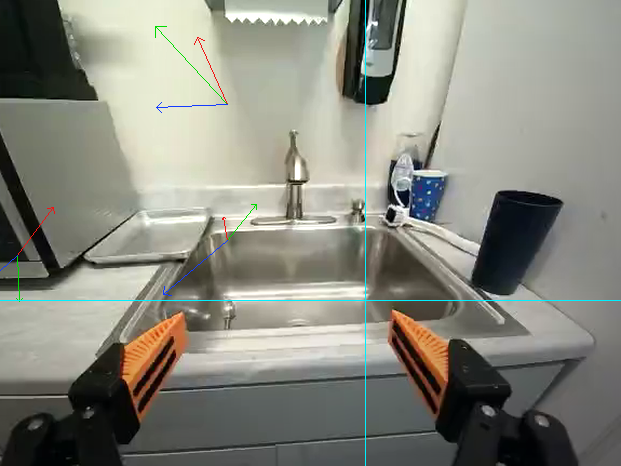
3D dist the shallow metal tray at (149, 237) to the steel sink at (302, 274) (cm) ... 44.6
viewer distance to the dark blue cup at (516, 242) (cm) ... 41.3
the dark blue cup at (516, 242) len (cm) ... 18.4
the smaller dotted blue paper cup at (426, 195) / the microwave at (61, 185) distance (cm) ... 85.7
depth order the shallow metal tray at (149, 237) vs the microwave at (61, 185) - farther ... shallow metal tray
